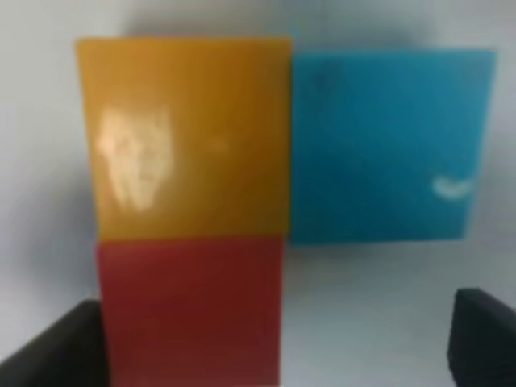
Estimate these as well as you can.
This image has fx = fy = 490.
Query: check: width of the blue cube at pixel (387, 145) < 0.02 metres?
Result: No
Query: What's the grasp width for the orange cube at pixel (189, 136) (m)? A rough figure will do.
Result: 0.04 metres
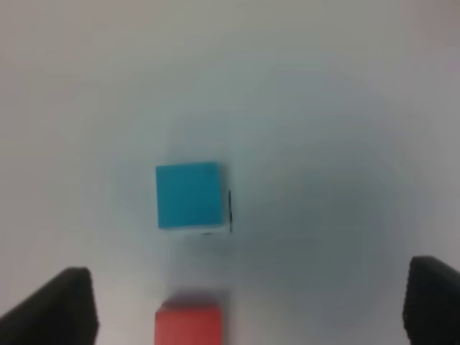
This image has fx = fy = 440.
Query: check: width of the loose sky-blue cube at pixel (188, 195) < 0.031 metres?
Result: No
